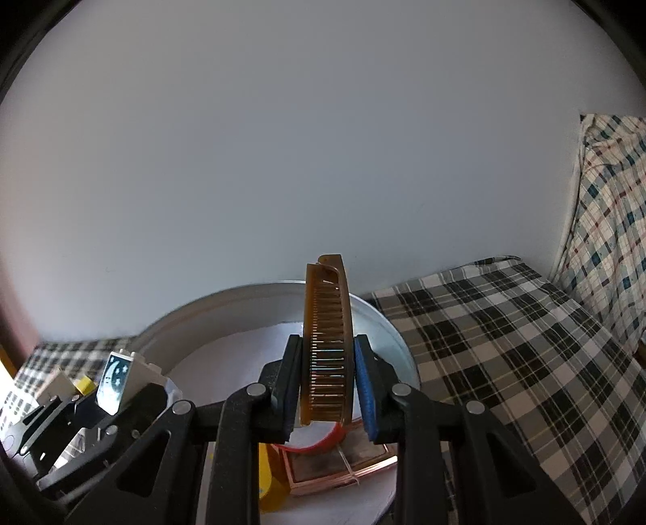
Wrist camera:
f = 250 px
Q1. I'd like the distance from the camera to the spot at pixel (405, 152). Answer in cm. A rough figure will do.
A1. About 24 cm.

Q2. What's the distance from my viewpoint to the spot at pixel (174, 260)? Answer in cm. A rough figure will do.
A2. About 27 cm.

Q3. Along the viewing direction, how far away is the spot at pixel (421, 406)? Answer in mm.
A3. About 67 mm.

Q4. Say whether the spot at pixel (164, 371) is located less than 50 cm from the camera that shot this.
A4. Yes.

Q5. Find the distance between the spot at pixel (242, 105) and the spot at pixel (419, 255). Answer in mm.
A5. About 278 mm.

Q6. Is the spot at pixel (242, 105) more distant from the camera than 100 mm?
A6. Yes.

